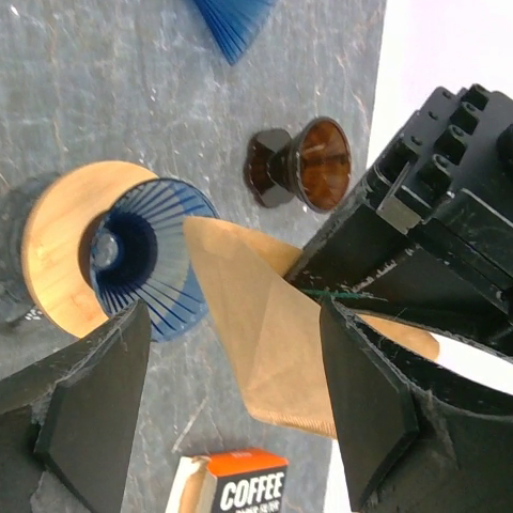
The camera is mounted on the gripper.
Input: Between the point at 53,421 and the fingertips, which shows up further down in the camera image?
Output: The point at 53,421 is further down in the camera image.
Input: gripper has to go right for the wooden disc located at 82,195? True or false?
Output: False
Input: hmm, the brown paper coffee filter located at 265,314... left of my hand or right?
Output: Should be right.
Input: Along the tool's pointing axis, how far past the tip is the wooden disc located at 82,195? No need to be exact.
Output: Roughly 13cm ahead of the tips.
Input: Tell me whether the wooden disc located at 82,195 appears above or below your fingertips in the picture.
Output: In the picture, the wooden disc located at 82,195 is above the fingertips.
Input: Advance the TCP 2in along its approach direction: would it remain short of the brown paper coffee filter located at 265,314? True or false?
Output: False
